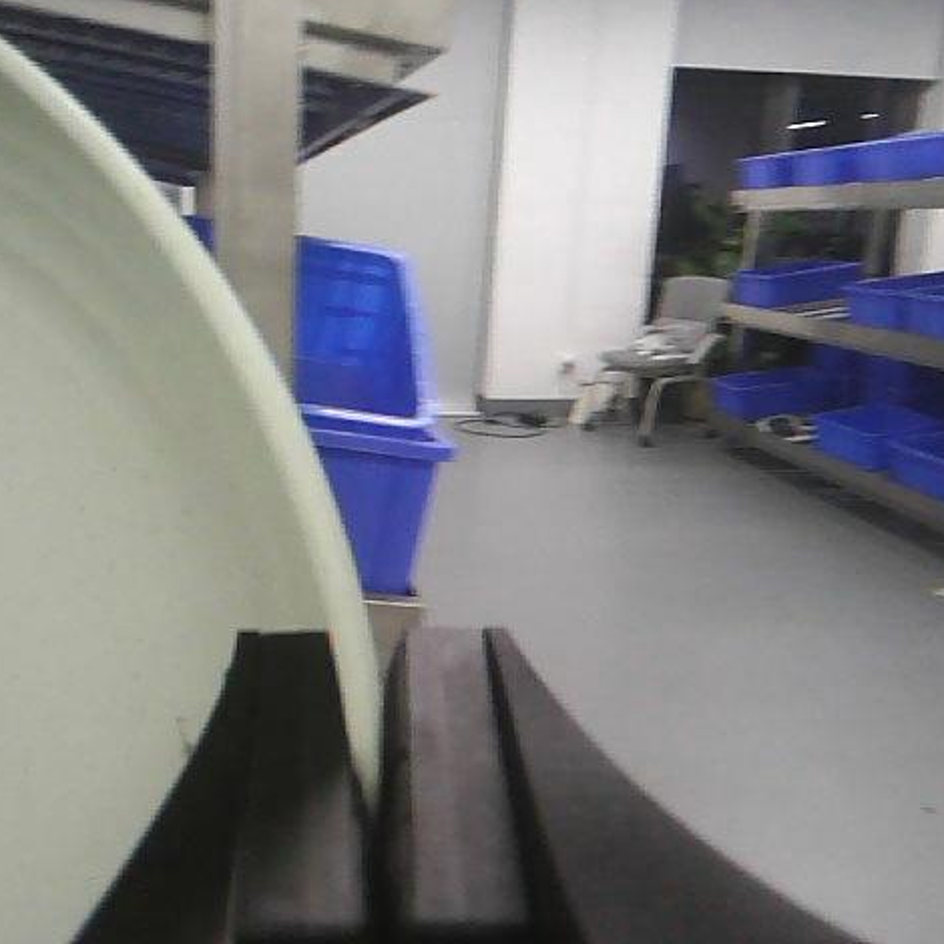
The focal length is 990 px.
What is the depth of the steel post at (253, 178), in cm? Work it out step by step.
True size ≈ 6.4 cm
Endpoints: (211, 178), (295, 179)
Size in pixels = sqrt((295 - 211)^2 + (179 - 178)^2) = 84 px
Depth = focal length * true size / size in pixels = 990 * 6.4 / 84 = 75.4 cm
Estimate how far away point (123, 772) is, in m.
0.137
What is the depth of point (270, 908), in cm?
7.1
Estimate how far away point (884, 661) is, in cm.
233.3
